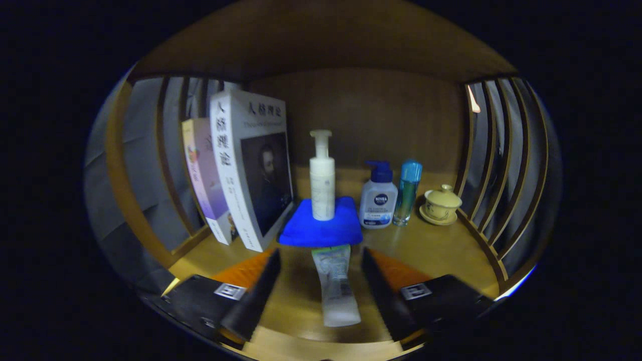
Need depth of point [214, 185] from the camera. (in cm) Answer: The depth is 20.8 centimeters.
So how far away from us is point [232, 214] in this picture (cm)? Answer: 20.4 centimeters.
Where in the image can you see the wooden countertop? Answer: [426, 250]
